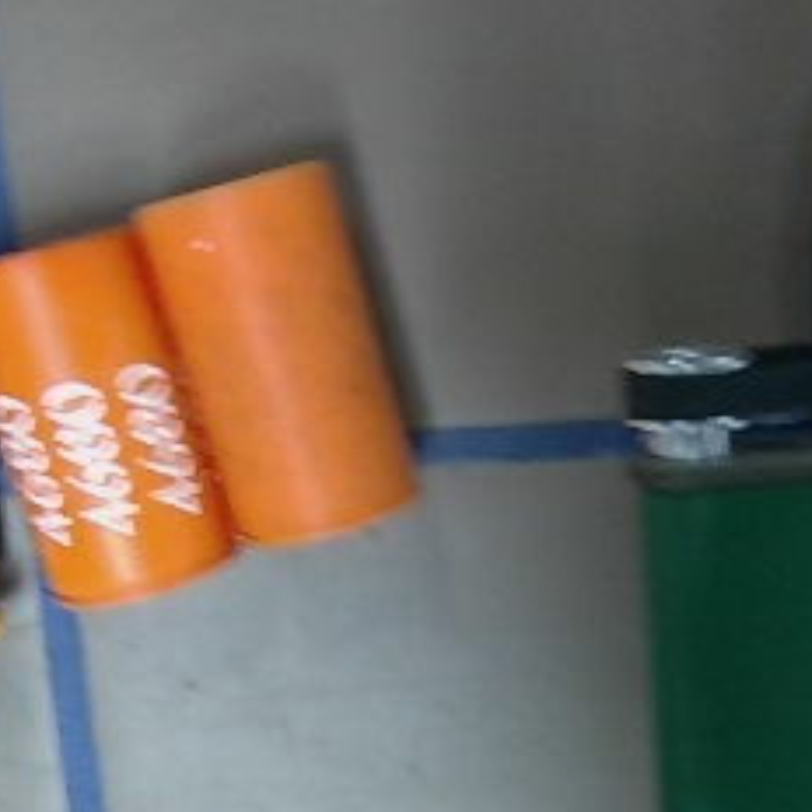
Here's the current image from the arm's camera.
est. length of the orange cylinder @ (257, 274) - 8.1 cm.
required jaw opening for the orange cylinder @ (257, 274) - 4.4 cm.
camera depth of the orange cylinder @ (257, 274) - 35.9 cm.
